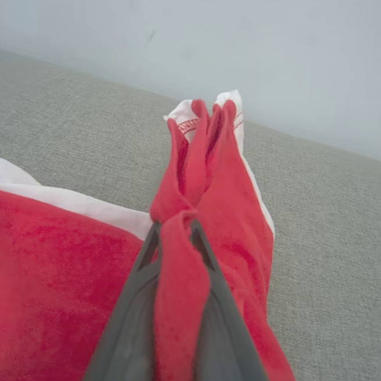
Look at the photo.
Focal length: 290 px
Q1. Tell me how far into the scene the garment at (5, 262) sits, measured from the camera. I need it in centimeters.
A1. 12.4 centimeters.

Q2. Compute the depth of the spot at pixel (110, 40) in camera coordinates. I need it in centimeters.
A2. 43.0 centimeters.

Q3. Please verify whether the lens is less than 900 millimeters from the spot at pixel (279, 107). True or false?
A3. True.

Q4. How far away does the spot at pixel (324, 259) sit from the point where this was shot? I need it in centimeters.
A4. 21.2 centimeters.

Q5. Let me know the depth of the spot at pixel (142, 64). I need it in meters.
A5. 0.447 meters.

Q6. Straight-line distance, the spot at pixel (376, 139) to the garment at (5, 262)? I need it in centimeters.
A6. 53.2 centimeters.

